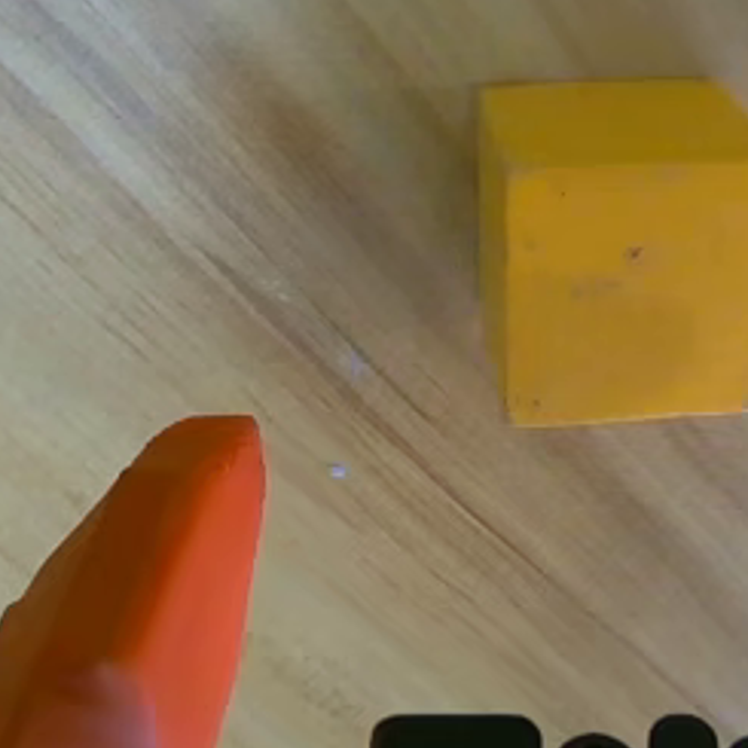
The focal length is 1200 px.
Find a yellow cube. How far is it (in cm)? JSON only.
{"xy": [630, 196], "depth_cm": 16.0}
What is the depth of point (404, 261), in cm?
20.2
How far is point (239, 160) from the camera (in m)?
0.188
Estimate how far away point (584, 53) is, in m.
0.188
